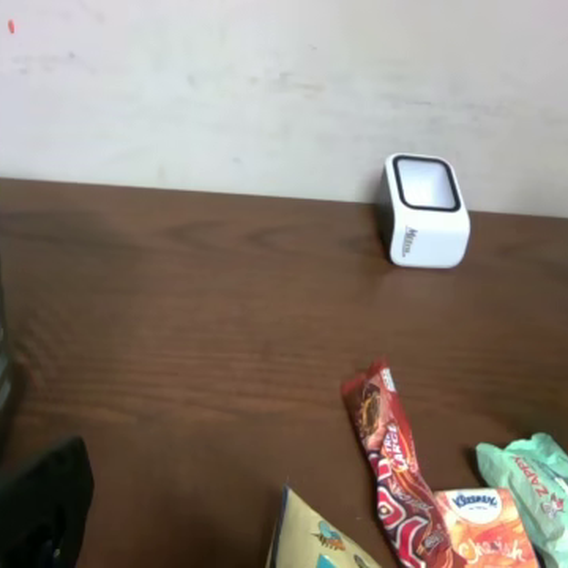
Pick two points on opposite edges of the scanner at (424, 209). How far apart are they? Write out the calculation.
True size ~ 13.2 cm
Edges: (424, 156), (424, 267)
Apparent size = 267 - 156 = 111 px
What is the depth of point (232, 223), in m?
0.584
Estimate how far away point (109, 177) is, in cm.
60.5
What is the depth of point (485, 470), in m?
0.355
